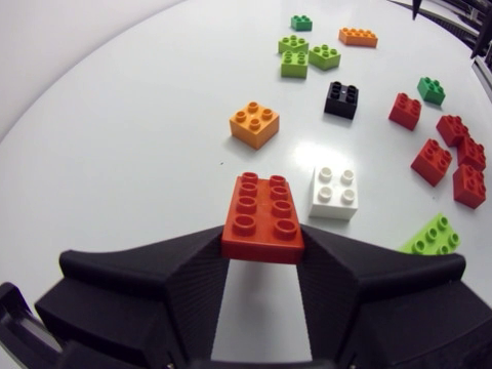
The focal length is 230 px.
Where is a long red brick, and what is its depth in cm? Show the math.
Position in the image: (263, 213)
Edge pixels: (226, 214), (297, 221)
Span in the image = sqrt((297 - 226)^2 + (221 - 214)^2) = 71 px
True span ≈ 3.1 cm
Depth = focal length * true span / span in the image = 230 * 3.1 / 71 = 10.0 cm
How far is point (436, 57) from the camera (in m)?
0.338
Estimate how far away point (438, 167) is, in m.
0.157
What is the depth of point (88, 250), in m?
0.144
